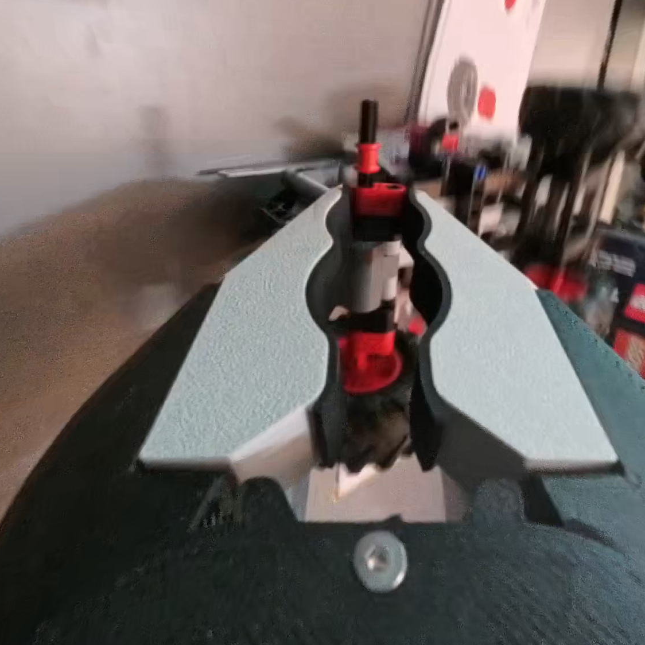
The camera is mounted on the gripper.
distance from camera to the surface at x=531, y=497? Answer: 0.065 m
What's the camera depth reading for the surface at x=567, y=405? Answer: 0.070 m
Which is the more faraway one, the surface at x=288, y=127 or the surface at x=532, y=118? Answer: the surface at x=288, y=127
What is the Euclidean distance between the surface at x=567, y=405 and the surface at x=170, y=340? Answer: 0.067 m
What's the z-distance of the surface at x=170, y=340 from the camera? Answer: 0.087 m
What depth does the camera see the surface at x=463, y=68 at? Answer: 0.247 m
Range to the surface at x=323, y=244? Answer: 0.105 m
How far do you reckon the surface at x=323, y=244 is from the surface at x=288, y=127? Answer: 0.110 m
